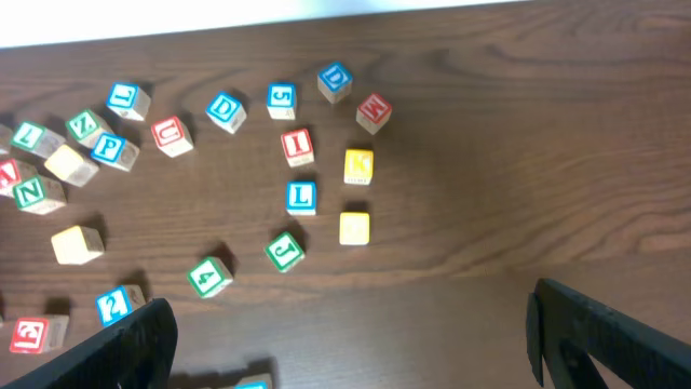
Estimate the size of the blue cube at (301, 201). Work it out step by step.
True span ≈ 3.5 cm
Edges: (301, 182), (301, 214)
Span in the image = 214 - 182 = 32 px
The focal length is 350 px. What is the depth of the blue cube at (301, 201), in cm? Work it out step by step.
Distance = focal length · true span / span in the image = 350 · 3.5 / 32 = 38.3 cm
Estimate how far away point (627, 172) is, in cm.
42.3
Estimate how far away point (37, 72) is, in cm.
43.3
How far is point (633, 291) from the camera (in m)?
0.389
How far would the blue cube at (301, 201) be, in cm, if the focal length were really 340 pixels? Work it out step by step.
Distance = focal length · true span / span in the image = 340 · 3.5 / 32 = 37.2 cm
